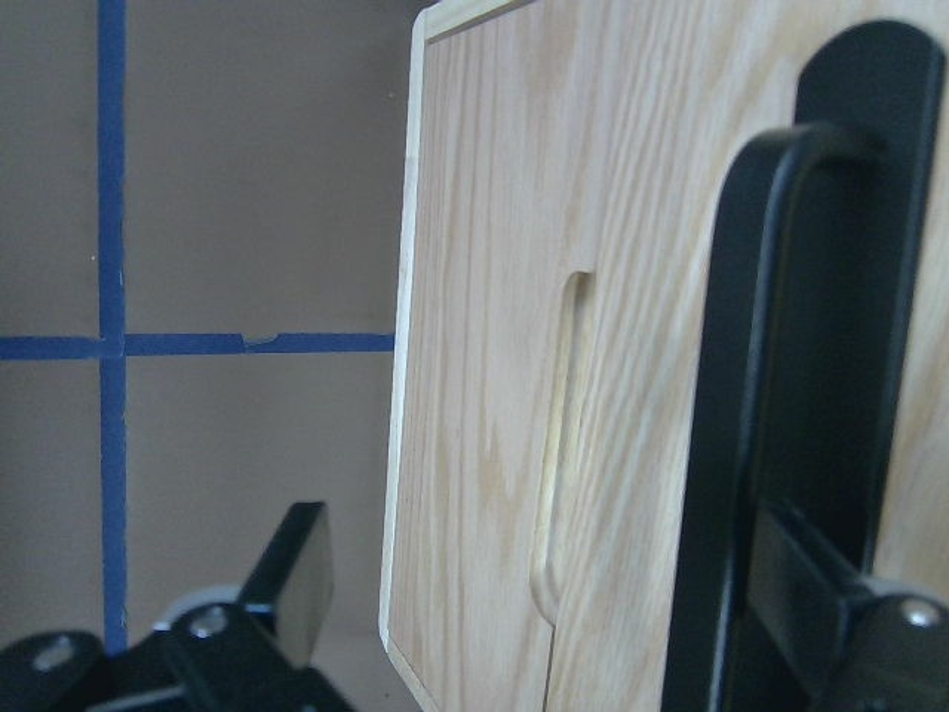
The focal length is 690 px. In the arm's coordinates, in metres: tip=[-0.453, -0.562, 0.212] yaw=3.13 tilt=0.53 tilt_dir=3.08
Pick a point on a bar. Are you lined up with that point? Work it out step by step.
Bar: at (756, 373)
Spot straight below the gripper: (296, 348)
Error right in the picture ≈ 0.024 m
Error up in the picture ≈ 0.041 m (measured parallel to the ground, though from here the point appears below the landing spot)
Picture right, in the arm's axes = (cos(yaw), sin(yaw)) = (cos(3.13), sin(3.13)) = (-1.000, 0.012)
Picture up, in the arm's axes = (-sin(yaw), cos(yaw)) = (-0.012, -1.000)
Move = error right × picture right + error up × picture up = 0.024 × (-1.000, 0.012) + 0.041 × (-0.012, -1.000) = (-0.024, -0.041) m
Target = tip + move = (-0.453, -0.562) + (-0.024, -0.041) = (-0.477, -0.603) m
Distance to move = √((-0.024)² + (-0.041)²) = 0.048 m
Lined up (within 0.02 m)? 0.048 ≥ 0.02, so no
